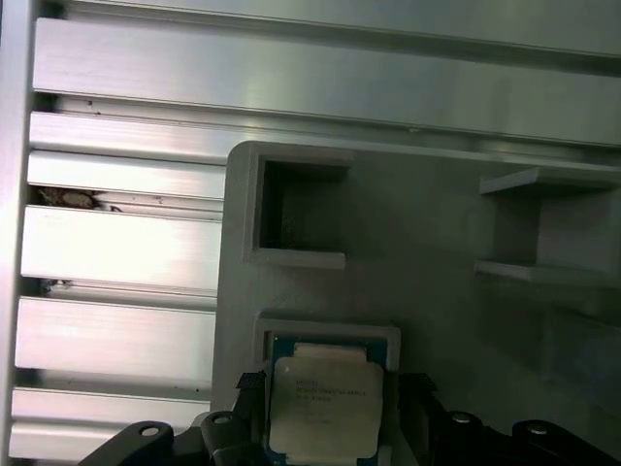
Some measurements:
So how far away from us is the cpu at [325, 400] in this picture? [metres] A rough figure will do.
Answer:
0.15 m
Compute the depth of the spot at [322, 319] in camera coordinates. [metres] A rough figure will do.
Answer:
0.16 m
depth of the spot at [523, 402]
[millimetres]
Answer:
166 mm
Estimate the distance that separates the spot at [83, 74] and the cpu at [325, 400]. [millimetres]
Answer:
169 mm
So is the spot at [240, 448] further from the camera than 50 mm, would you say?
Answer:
Yes
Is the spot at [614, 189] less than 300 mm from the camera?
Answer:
Yes
